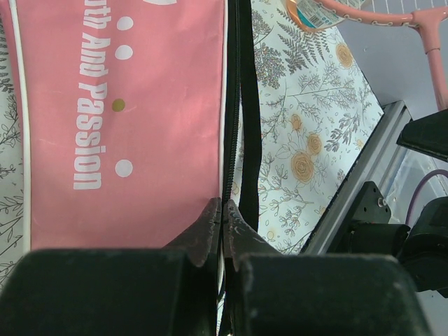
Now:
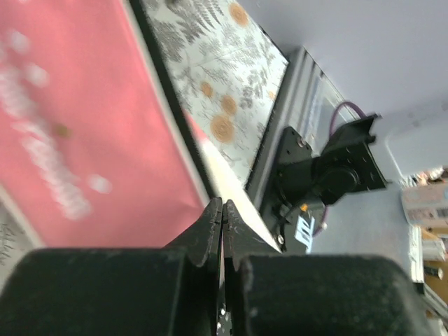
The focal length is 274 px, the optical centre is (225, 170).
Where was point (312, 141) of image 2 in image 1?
[393, 203]
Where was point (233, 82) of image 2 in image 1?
[323, 121]
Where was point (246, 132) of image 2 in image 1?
[324, 176]
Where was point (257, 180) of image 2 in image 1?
[324, 231]
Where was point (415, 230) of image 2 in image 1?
out of view
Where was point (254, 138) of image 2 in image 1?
[331, 185]
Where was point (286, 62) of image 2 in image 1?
[381, 113]
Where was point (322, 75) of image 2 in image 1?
hidden
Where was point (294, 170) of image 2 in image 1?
[371, 232]
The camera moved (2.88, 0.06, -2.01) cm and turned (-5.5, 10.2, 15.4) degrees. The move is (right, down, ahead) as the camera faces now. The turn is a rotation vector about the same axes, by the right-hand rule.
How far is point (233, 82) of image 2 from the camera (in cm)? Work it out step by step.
Same point in image 1: (323, 121)
Lens distortion: small
Corrected for the turn = (323, 121) rotated by (5.5, -10.2, -15.4) degrees = (254, 79)
Shift in x = 254 - 233 = 21 px
Pixels from centre = 254 - 225 = 29 px
Depth = (focal length * move right - pixels from centre * move ahead) / shift = (274 * 2.88 - 29 * (-2.01)) / 21 = (789.12 - (-58.29)) / 21 = 847.41 / 21 = 40.4 cm
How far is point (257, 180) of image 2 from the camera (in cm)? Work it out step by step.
Same point in image 1: (324, 231)
Lens distortion: small
Corrected for the turn = (324, 231) rotated by (5.5, -10.2, -15.4) degrees = (280, 182)
Shift in x = 280 - 257 = 23 px
Pixels from centre = 280 - 225 = 55 px
Depth = (focal length * move right - pixels from centre * move ahead) / shift = (274 * 2.88 - 55 * (-2.01)) / 23 = (789.12 - (-110.55)) / 23 = 899.67 / 23 = 39.1 cm
